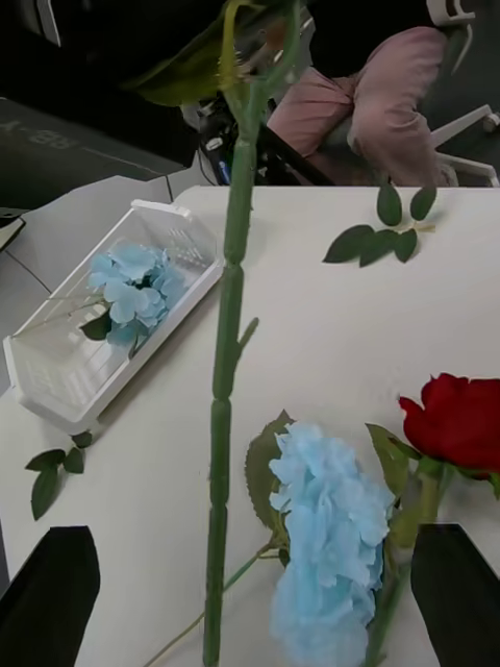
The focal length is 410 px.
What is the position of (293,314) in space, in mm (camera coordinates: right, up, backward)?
(62, 26, -521)

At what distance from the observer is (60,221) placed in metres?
2.121

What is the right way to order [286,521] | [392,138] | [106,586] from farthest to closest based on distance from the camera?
[392,138]
[106,586]
[286,521]

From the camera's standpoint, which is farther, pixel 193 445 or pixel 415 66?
pixel 415 66

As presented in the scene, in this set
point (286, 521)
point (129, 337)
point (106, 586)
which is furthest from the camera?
point (129, 337)

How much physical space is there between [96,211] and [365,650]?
2.294m

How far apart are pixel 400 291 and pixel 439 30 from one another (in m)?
1.138

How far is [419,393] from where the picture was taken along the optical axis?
363 mm

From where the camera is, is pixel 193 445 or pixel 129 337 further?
pixel 129 337

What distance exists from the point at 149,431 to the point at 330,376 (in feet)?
0.860

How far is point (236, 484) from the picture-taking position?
0.418 m

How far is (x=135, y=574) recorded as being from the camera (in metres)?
0.423

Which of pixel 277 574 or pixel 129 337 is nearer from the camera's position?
pixel 277 574

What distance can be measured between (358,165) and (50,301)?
1123mm

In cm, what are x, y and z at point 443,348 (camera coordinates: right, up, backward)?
(18.2, -1.3, -37.4)

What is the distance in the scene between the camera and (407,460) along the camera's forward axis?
31.1 cm

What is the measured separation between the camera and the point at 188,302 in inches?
24.56

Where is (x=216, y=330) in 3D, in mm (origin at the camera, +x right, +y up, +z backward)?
(-41, 6, -596)

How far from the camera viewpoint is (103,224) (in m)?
2.245

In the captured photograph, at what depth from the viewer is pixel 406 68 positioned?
42.04 inches

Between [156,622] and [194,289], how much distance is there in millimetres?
418

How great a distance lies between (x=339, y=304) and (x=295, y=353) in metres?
0.078

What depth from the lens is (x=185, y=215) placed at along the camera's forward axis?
2.004 ft
